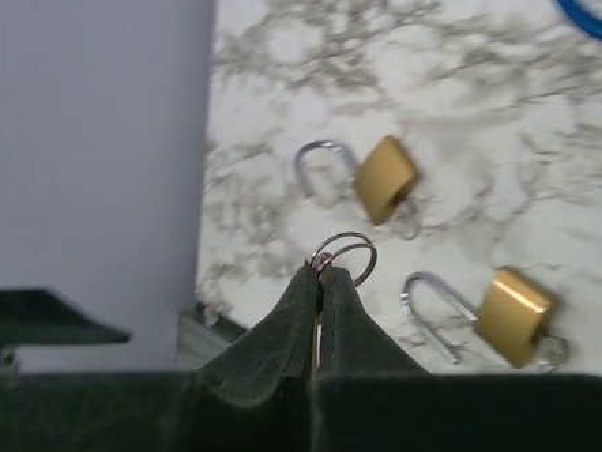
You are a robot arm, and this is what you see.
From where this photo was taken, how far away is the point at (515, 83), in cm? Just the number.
37.3
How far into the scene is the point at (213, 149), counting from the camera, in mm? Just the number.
779
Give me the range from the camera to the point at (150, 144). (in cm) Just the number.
79.7
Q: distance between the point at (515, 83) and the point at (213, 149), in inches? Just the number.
19.4
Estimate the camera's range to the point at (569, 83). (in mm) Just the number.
339
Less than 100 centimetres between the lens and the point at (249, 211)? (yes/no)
Yes.
